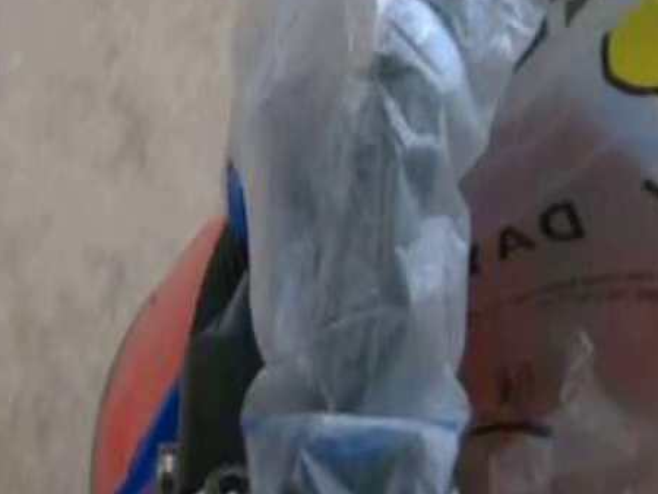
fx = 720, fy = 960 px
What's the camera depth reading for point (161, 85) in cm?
~50.8 cm
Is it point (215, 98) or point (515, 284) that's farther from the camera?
point (215, 98)
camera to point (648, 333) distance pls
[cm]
~21.9 cm
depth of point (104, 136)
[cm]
~47.7 cm
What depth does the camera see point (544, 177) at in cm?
~21.4 cm
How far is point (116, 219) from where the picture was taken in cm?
~46.6 cm
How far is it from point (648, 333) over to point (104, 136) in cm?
~36.2 cm
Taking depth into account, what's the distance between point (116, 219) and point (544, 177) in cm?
~32.2 cm
